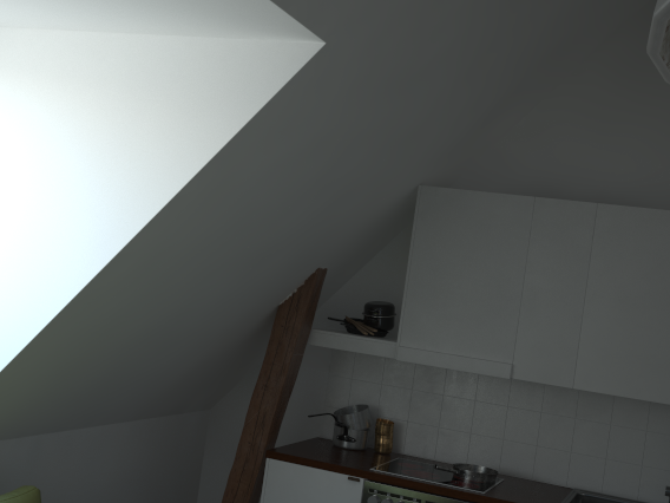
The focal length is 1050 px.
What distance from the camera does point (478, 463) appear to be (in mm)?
5671

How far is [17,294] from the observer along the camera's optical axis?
3.81 meters

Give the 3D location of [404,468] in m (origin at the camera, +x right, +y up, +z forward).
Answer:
(0.35, -1.10, 5.33)

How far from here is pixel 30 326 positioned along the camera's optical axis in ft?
12.4

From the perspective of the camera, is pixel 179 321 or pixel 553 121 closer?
pixel 179 321

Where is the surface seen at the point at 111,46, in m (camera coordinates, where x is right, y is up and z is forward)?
(-0.81, 0.74, 3.75)

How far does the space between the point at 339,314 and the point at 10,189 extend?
255 centimetres

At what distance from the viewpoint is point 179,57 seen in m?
3.66

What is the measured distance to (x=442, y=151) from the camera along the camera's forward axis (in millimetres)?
5258

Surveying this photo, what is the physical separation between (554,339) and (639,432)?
29.5 inches

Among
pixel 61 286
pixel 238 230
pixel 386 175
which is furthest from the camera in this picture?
pixel 386 175

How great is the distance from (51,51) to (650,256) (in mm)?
2907

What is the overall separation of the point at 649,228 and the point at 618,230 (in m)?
0.14

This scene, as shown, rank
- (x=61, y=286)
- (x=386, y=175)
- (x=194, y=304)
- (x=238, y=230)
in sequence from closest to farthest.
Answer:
1. (x=61, y=286)
2. (x=238, y=230)
3. (x=194, y=304)
4. (x=386, y=175)

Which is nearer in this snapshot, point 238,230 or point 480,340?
point 238,230

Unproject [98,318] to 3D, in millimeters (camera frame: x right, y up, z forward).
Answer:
(-916, -258, 4018)

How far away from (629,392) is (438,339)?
0.95 m

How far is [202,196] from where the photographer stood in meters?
3.78

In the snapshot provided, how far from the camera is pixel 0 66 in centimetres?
391

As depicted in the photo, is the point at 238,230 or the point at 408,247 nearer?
the point at 238,230

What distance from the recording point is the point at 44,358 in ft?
13.0

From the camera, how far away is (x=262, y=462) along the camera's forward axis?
5.44m

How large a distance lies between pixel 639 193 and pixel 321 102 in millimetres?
2360
